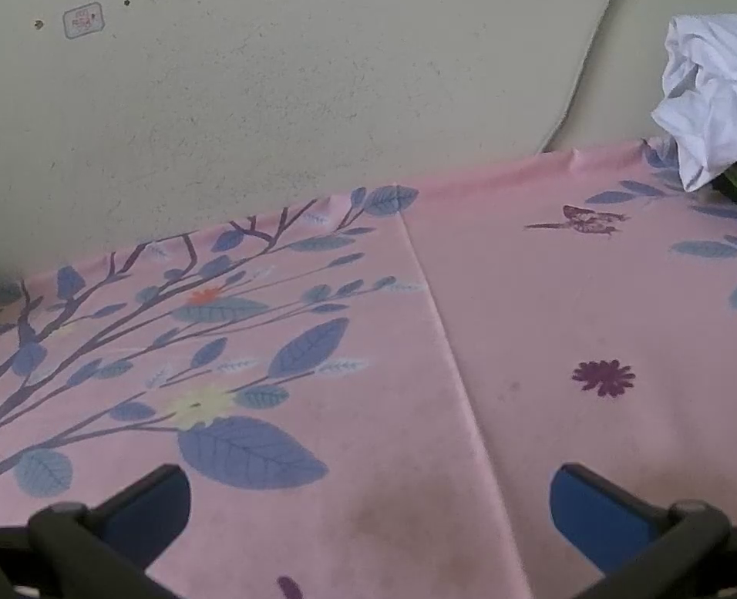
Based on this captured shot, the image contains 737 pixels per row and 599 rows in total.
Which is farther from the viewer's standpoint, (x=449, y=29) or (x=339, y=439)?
(x=449, y=29)

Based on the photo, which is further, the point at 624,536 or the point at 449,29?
the point at 449,29

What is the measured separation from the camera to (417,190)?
1.548ft

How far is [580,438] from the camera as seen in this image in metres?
0.192

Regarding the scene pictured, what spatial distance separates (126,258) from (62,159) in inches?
4.09

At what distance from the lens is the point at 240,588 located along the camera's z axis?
0.511 ft

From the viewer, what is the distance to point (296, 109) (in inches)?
17.42

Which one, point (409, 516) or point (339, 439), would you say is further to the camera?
point (339, 439)

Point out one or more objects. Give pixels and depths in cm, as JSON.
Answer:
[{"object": "cream wall", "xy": [247, 38], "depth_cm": 41.2}, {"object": "pink bedsheet", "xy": [516, 284], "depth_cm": 31.0}]

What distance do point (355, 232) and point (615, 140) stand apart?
0.261 m

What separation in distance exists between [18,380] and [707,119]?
1.520 ft

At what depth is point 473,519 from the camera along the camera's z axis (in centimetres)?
16.7

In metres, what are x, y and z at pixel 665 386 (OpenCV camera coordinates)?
(0.118, 0.034, 0.205)

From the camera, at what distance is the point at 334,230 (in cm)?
44.6

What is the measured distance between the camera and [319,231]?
17.61 inches

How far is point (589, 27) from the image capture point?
1.429 ft

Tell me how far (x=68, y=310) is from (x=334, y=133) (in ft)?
0.831

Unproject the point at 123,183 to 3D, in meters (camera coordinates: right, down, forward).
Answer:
(-0.205, -0.099, 0.447)
